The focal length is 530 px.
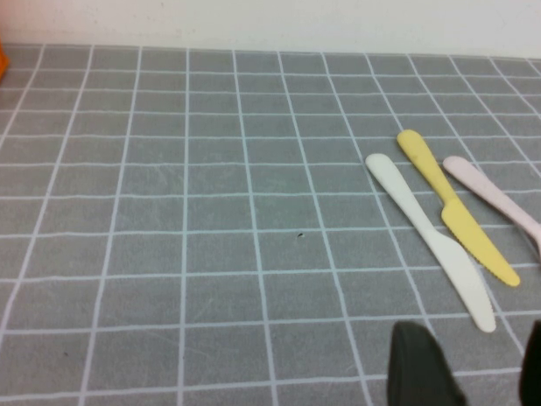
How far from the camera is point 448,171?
0.43 meters

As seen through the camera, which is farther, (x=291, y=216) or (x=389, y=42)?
(x=389, y=42)

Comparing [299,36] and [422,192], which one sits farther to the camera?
[299,36]

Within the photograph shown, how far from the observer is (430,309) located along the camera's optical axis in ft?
1.05

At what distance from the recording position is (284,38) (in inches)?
22.04

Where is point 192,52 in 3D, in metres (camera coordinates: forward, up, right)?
(0.552, 0.155, -0.081)

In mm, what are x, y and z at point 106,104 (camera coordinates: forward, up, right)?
(464, 85, -142)

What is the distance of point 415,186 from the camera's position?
41.0 cm

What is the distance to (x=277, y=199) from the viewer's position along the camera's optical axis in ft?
1.27

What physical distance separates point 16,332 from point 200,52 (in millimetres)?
354

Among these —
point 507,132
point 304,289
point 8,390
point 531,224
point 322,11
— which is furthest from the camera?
point 322,11

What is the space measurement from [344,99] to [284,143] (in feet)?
0.32

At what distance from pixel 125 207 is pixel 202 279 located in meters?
0.09

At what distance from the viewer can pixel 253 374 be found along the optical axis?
0.914ft

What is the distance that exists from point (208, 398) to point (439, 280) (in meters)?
0.17

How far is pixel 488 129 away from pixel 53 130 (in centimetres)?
37.4

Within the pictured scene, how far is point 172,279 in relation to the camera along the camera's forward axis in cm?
32.2

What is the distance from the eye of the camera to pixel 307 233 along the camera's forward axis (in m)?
0.36

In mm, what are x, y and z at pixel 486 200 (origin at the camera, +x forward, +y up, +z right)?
(406, 2, 163)

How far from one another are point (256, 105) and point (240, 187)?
0.392 ft

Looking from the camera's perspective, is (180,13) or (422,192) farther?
(180,13)

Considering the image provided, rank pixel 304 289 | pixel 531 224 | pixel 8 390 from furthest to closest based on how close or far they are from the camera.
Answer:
pixel 531 224, pixel 304 289, pixel 8 390

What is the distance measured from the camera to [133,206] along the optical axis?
369 millimetres
